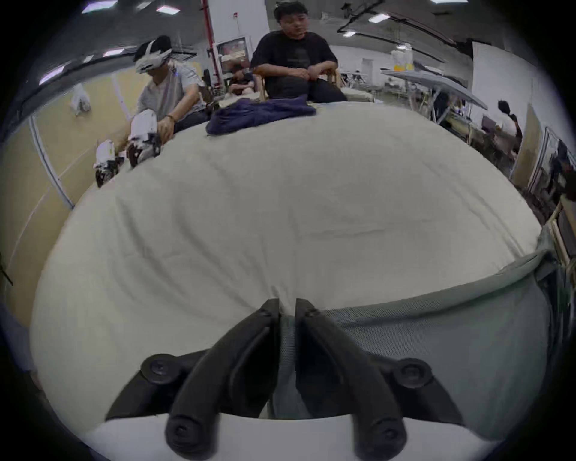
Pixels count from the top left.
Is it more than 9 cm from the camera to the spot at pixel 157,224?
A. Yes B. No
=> A
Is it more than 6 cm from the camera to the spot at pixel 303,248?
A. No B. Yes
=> B
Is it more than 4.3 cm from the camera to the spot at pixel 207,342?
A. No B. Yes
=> B
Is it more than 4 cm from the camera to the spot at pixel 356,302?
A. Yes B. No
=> A
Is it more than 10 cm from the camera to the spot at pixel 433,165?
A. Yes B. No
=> A
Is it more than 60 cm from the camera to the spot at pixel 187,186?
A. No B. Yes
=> A
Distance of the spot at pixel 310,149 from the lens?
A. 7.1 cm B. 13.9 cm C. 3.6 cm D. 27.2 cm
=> D
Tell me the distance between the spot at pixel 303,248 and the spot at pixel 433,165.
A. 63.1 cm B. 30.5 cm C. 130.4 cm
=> B
